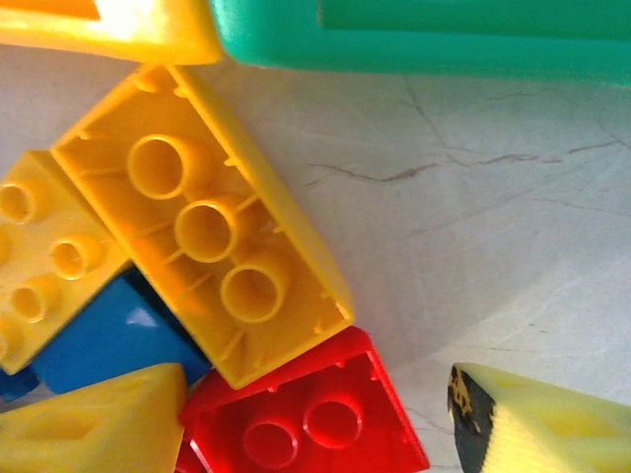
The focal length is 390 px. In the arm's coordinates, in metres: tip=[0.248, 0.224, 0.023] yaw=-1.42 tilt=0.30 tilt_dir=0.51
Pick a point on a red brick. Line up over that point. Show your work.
Red brick: pixel (307, 419)
Spot straight below the gripper: (317, 383)
Gap right in the picture ≈ -0.002 m
Gap up in the picture ≈ -0.004 m
Picture right, in the arm's axes = (cos(yaw), sin(yaw)) = (cos(-1.42), sin(-1.42)) = (0.150, -0.989)
Picture up, in the arm's axes = (-sin(yaw), cos(yaw)) = (0.989, 0.150)
Move = gap right · picture right + gap up · picture up = -0.002 · (0.150, -0.989) + (-0.004) · (0.989, 0.150) = (-0.004, 0.001) m
Target = tip + move = (0.248, 0.224) + (-0.004, 0.001) = (0.244, 0.225) m
Length of the move = √((-0.004)² + 0.001²) = 0.004 m
Already lined up (within 0.02 m)? 0.004 < 0.02, so yes
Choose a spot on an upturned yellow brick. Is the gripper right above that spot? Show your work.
Upturned yellow brick: pixel (202, 227)
Spot straight below the gripper: (317, 383)
Gap right in the picture ≈ -0.023 m
Gap up in the picture ≈ 0.039 m
Picture right, in the arm's axes = (cos(yaw), sin(yaw)) = (cos(-1.42), sin(-1.42)) = (0.150, -0.989)
Picture up, in the arm's axes = (-sin(yaw), cos(yaw)) = (0.989, 0.150)
Move = gap right · picture right + gap up · picture up = -0.023 · (0.150, -0.989) + 0.039 · (0.989, 0.150) = (0.035, 0.029) m
Target = tip + move = (0.248, 0.224) + (0.035, 0.029) = (0.283, 0.253) m
Length of the move = √(0.035² + 0.029²) = 0.045 m
Lined up (within 0.02 m)? 0.045 ≥ 0.02, so no
